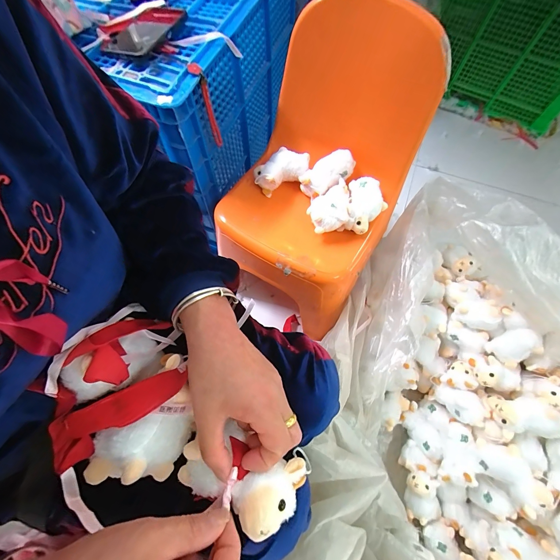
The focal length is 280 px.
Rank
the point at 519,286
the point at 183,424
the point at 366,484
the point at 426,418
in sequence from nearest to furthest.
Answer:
the point at 183,424 < the point at 366,484 < the point at 519,286 < the point at 426,418

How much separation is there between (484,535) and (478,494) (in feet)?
0.230

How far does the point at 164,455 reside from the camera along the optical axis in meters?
0.260

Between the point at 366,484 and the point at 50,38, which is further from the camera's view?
the point at 366,484

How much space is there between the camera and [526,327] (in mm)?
587

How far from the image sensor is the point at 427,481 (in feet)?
2.023

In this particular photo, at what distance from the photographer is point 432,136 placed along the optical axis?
1287 mm

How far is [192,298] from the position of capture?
0.898 feet

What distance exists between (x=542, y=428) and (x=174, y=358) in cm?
67.6

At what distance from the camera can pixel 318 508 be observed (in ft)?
1.530

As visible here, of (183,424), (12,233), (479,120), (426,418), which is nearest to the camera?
(12,233)

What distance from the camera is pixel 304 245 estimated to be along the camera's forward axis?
573mm

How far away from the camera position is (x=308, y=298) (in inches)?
23.90

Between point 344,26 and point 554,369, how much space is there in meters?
0.763

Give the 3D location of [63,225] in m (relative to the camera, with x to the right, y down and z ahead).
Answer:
(-0.161, -0.041, 0.211)

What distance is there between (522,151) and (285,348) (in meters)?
1.441

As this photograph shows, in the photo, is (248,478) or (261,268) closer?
(248,478)

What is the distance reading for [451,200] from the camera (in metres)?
0.737

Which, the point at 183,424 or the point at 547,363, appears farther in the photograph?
the point at 547,363

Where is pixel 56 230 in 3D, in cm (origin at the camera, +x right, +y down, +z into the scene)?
(-16.1, -3.5, 20.3)

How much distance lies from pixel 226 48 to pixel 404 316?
620mm

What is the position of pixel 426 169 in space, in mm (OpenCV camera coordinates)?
(581, -440, 1124)

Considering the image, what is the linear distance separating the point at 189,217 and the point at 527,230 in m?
0.645
